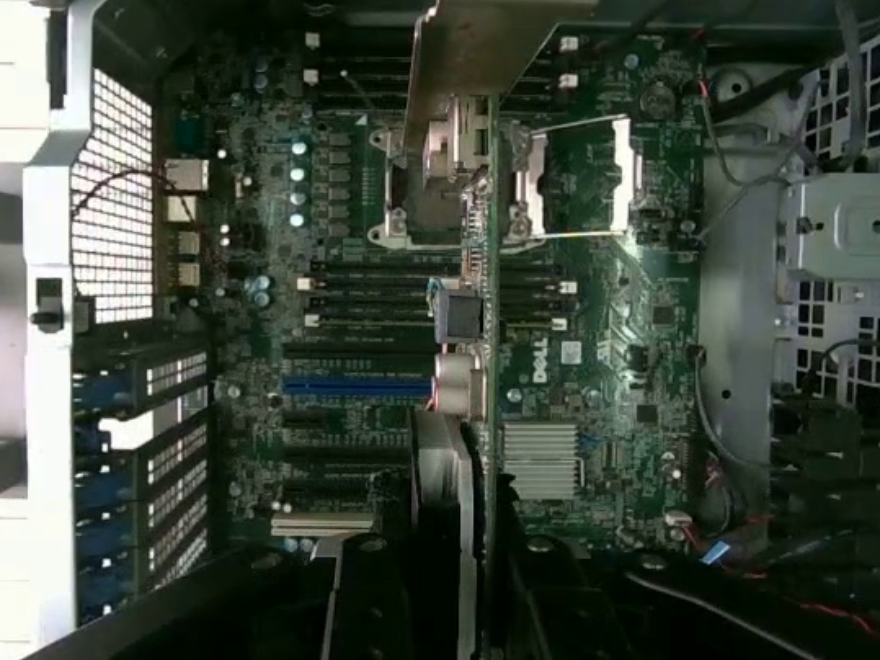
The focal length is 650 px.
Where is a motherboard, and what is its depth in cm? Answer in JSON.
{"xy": [315, 245], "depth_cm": 37.8}
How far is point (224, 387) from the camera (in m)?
0.383
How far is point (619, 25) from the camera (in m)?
0.366
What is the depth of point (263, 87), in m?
0.371
